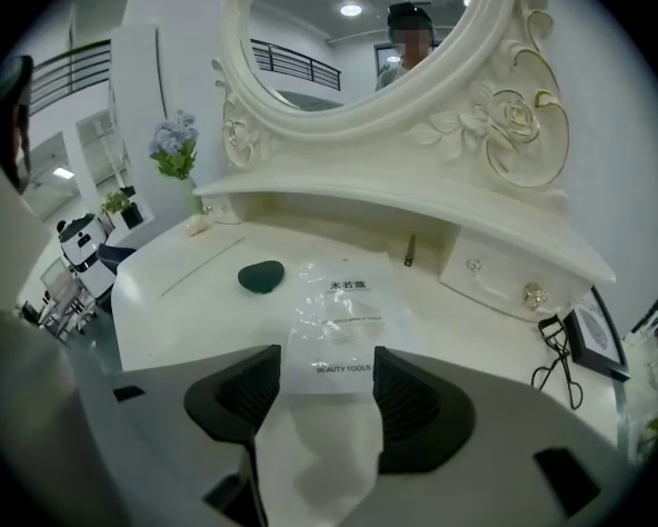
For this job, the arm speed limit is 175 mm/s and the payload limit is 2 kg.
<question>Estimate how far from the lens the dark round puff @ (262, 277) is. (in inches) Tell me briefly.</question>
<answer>Looks like 7.3 in.</answer>
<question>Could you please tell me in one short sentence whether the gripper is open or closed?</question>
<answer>The gripper is open, with a gap between its two black jaws.</answer>
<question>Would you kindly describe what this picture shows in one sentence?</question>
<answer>A gripper with black jaws reaches over a white dressing table with an ornate mirror, where a clear packet, a dark green puff, a black eyelash curler and a vase of flowers can be seen.</answer>
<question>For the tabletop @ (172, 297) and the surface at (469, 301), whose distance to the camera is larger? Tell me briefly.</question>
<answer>It's the tabletop @ (172, 297).</answer>
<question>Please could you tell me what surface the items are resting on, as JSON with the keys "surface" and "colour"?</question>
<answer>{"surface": "dressing table", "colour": "white"}</answer>
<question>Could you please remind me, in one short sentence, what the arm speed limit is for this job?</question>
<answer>The arm speed limit is 175 mm/s.</answer>
